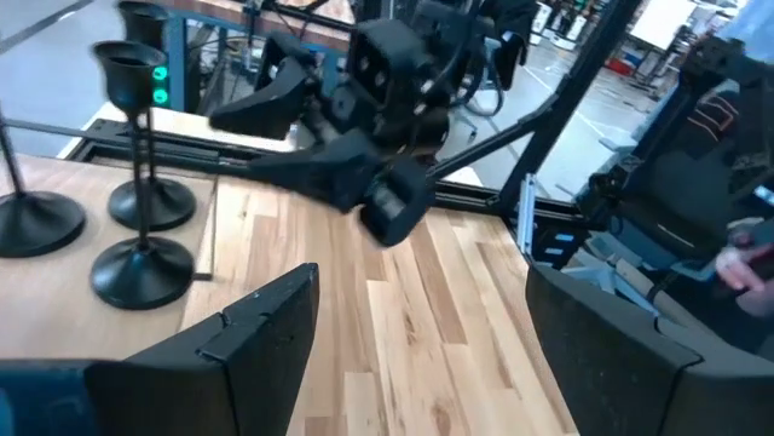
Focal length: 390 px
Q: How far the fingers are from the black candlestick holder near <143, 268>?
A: The gap between the jaw tips and the black candlestick holder near <143, 268> is about 25.7 centimetres.
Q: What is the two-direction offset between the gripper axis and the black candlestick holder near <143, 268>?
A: The sideways and vertical offset from the gripper's axis to the black candlestick holder near <143, 268> is 19.0 centimetres to the left and 7.3 centimetres down.
